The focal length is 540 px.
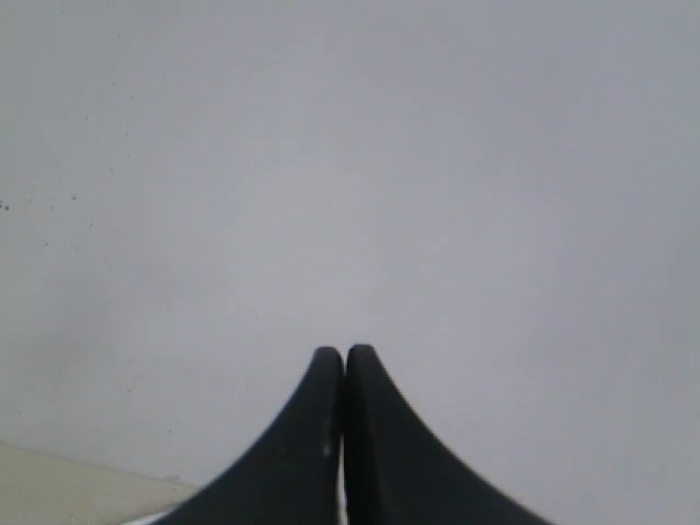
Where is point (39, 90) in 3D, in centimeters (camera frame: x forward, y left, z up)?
(67.2, 38.8, 21.5)

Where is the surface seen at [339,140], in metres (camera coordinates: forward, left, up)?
(0.653, 0.013, 0.149)

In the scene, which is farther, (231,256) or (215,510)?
(231,256)

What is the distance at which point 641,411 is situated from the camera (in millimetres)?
675

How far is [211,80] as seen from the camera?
65.3cm

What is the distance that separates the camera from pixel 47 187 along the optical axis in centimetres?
69.3

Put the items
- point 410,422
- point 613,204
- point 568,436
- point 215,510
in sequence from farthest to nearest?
point 568,436, point 613,204, point 410,422, point 215,510

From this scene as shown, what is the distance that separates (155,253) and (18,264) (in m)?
0.185

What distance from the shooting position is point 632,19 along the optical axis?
1.954 feet

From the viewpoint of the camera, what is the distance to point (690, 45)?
1.955 feet

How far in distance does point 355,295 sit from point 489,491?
614 mm

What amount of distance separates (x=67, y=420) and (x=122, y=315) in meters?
0.166

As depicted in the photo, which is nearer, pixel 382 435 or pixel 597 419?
pixel 382 435

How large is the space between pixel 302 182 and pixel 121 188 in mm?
232

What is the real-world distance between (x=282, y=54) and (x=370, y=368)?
60.6 cm

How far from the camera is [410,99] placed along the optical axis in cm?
63.6

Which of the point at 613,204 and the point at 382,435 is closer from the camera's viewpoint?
the point at 382,435

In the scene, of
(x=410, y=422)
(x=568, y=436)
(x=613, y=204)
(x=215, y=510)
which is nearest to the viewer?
(x=215, y=510)

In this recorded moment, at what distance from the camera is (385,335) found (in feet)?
2.253

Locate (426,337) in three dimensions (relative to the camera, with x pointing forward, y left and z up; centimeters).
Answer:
(68.2, -9.6, -9.4)

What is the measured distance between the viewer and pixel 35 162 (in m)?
0.689

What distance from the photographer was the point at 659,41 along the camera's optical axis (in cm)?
59.8

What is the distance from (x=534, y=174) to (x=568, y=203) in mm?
53
